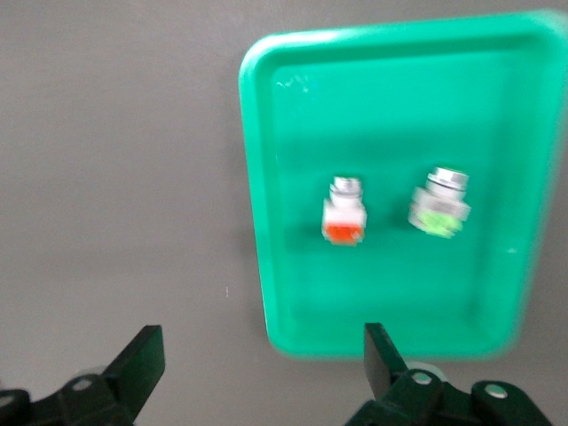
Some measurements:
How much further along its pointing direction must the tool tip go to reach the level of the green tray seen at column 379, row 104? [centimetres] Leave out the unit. 16.1
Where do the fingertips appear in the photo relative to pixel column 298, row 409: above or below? above
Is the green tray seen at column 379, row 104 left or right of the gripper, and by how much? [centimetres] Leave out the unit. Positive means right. 9.4
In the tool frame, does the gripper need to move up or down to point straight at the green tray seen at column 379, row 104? up
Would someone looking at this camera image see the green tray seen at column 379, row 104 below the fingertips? no
